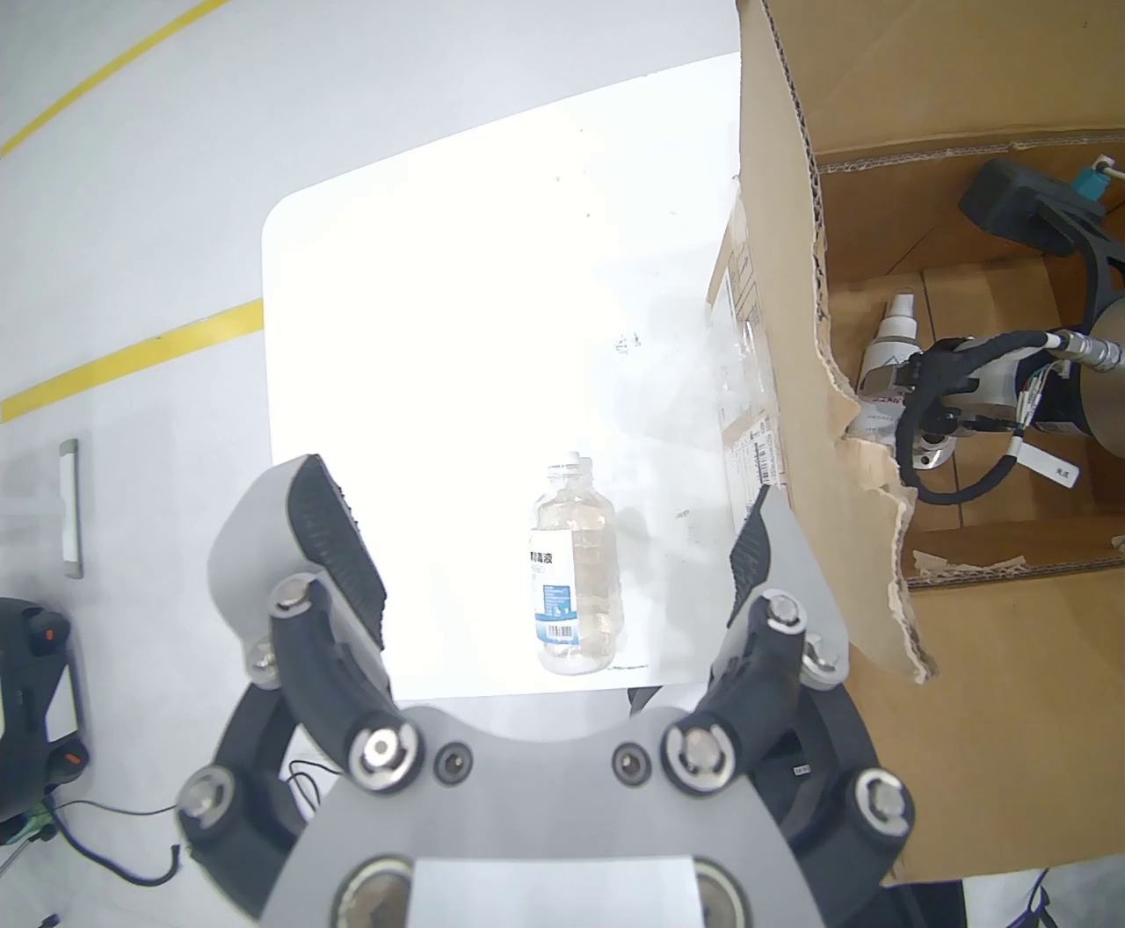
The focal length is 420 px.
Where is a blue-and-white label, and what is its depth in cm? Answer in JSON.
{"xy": [552, 546], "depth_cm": 25.4}
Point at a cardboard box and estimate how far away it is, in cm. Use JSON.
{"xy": [951, 59], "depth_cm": 17.2}
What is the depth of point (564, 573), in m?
0.252
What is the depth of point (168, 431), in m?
1.262
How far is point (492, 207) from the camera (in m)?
0.438
